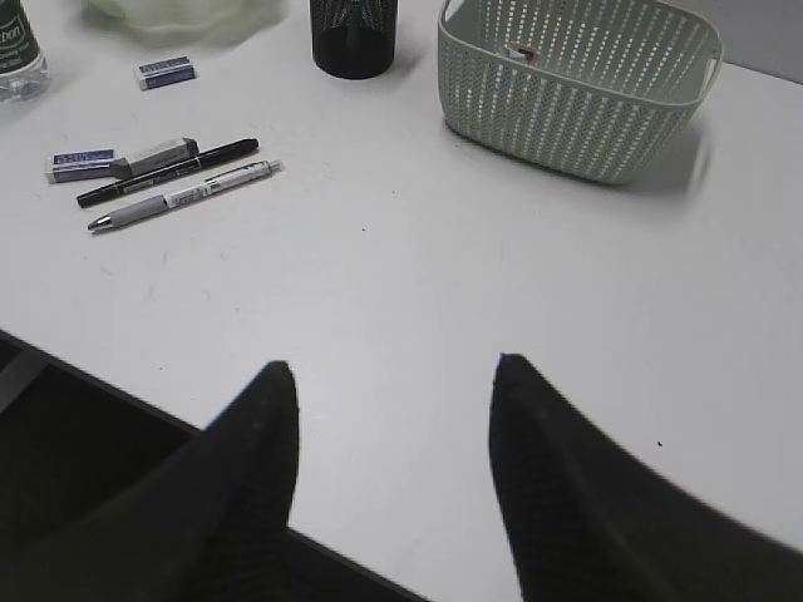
**Question:** Which side would I find the basket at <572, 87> on relative to my fingers, left or right? Tell me briefly.
**Answer:** right

**Question:** Which side would I find the pen at <157, 206> on relative to my fingers, left or right? Tell me briefly.
**Answer:** left

**Question:** Find how much the basket is above or below the end effector axis, per the wrist camera. Tell me briefly.
**Answer:** Go 1.6 centimeters up.

